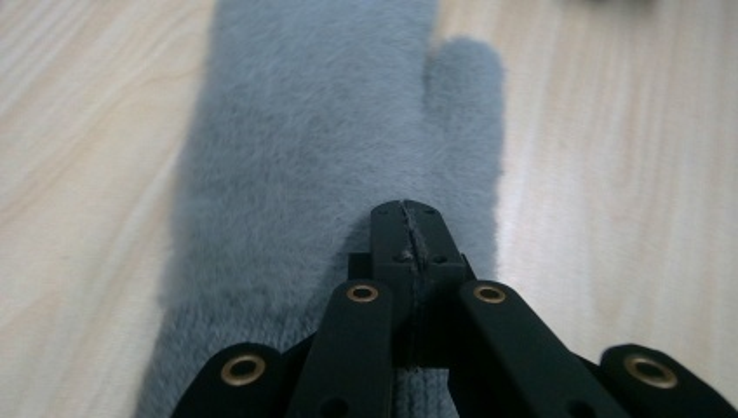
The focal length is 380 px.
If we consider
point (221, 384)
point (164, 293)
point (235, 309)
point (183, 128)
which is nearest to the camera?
point (221, 384)

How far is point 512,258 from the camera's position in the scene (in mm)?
132

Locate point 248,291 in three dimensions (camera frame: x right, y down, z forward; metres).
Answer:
(-0.031, 0.021, 0.098)

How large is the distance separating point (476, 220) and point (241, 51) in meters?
0.11

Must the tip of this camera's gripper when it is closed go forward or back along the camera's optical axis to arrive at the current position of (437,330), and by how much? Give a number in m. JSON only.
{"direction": "back", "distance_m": 0.034}

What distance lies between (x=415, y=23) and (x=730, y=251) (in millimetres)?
151

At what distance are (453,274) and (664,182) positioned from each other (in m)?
0.12

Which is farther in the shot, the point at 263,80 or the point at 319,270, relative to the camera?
the point at 263,80

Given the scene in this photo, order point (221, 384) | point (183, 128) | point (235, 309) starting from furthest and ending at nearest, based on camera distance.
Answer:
point (183, 128) > point (235, 309) > point (221, 384)

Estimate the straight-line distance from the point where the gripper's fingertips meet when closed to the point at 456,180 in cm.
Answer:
3.4

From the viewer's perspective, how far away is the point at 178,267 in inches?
4.75

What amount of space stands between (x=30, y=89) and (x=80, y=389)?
0.358ft

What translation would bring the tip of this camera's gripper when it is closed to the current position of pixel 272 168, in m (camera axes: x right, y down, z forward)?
(-0.040, -0.020, 0.004)

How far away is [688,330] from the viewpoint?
129 mm

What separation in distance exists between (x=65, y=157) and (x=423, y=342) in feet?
0.45

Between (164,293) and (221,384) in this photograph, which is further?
(164,293)

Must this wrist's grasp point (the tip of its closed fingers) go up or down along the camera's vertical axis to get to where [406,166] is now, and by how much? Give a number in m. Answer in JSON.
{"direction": "up", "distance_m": 0.021}

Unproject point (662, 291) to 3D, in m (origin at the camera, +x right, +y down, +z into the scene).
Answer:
(0.104, 0.029, 0.133)

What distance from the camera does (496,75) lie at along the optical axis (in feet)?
0.52

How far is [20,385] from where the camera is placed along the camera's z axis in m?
0.11

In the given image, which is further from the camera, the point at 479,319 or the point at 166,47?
the point at 166,47

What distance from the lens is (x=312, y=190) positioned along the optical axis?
0.11 m

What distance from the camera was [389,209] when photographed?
104 mm

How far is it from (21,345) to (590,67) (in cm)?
23.0

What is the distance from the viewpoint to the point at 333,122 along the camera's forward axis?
4.95 inches

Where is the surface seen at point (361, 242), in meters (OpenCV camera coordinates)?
(-0.002, 0.009, 0.107)

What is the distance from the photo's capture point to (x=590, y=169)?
147mm
